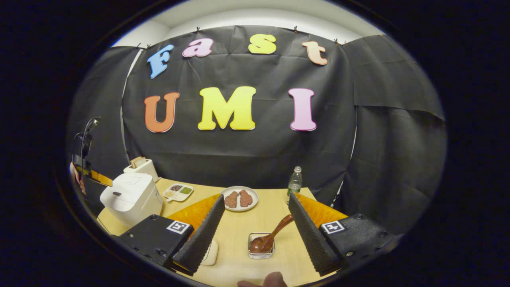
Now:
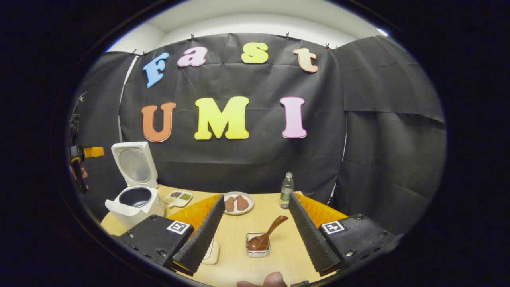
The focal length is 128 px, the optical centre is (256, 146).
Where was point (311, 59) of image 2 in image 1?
[320, 52]
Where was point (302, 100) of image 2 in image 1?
[311, 92]
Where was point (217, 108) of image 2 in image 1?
[223, 98]
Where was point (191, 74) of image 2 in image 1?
[196, 64]
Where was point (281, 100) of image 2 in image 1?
[290, 91]
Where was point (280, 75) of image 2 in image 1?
[288, 67]
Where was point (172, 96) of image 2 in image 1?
[176, 86]
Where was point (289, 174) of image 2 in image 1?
[298, 169]
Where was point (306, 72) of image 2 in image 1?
[315, 64]
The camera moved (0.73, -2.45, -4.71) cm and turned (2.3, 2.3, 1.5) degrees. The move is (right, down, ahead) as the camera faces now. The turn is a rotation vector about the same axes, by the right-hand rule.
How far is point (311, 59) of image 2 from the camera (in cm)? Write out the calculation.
In image 1: (320, 52)
Lens distortion: too large to triangulate
Estimated depth ≈ 79.3 cm
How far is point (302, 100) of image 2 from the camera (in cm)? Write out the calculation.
In image 1: (311, 92)
Lens distortion: too large to triangulate
Estimated depth ≈ 82.1 cm
